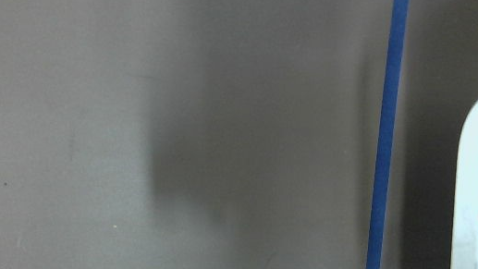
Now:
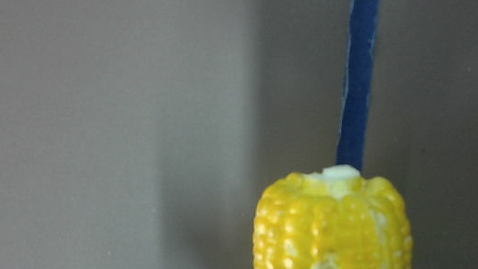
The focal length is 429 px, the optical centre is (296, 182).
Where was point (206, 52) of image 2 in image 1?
out of view
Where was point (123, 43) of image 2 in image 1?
out of view
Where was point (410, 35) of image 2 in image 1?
out of view
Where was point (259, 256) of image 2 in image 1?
out of view
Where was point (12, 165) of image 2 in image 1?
out of view
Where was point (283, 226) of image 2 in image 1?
out of view
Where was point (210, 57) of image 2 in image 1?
out of view
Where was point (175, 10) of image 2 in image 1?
out of view
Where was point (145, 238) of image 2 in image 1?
out of view
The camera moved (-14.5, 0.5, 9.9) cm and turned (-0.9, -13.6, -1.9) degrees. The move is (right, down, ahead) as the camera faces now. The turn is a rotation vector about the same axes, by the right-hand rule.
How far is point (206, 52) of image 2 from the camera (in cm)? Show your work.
Same point in image 1: out of view, so can't triangulate
Depth ~ 15.7 cm
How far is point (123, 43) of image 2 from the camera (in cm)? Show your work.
Same point in image 1: out of view, so can't triangulate
Depth ~ 15.7 cm
